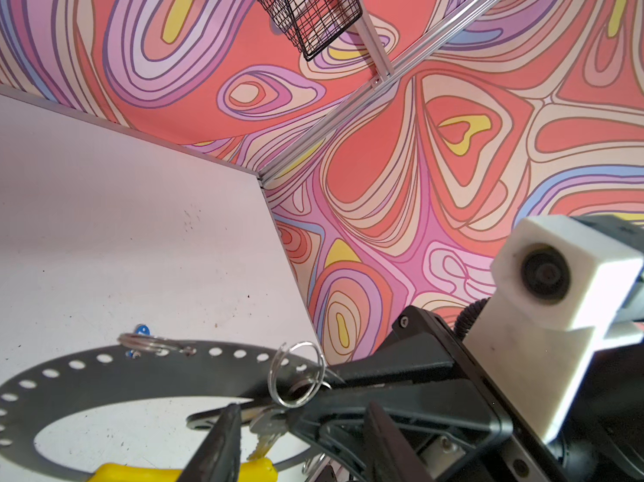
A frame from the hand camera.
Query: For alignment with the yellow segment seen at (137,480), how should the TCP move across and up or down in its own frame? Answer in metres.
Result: left 0.07 / down 0.04
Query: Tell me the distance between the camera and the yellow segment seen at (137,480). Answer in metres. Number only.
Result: 0.12
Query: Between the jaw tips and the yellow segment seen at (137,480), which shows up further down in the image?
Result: the yellow segment seen at (137,480)
